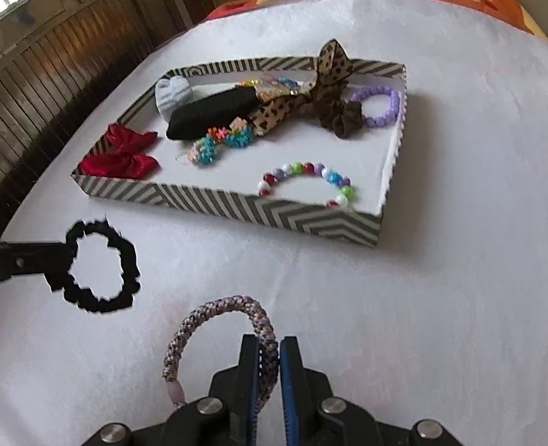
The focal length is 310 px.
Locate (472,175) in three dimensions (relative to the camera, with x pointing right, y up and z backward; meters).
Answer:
(0.172, 0.047, -0.230)

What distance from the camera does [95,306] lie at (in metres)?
0.17

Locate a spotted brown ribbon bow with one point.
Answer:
(319,80)

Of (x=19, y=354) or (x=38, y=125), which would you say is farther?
(x=38, y=125)

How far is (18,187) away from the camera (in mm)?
446

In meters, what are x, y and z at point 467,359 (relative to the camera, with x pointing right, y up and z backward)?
(0.120, -0.079, -0.150)

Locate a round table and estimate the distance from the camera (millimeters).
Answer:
(481,273), 180 millimeters

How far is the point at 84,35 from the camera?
0.50 m

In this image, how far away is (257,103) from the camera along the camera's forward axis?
30.6cm

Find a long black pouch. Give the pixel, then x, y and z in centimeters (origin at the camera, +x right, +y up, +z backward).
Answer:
(209, 113), at (-6.6, 11.7, -30.9)

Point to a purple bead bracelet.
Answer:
(379,107)

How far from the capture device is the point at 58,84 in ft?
1.57

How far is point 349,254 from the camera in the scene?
0.21m

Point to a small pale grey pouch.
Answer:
(172, 92)

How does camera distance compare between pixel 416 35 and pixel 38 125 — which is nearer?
pixel 416 35

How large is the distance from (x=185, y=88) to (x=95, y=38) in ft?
1.39

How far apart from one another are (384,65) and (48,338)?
44.4 cm

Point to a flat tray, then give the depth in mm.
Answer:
(257, 212), 225 mm

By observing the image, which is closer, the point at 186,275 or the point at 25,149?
the point at 186,275

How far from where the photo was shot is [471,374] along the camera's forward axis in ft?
0.47

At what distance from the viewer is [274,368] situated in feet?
0.38

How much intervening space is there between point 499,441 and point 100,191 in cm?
41.2

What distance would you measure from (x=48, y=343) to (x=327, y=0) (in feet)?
1.94
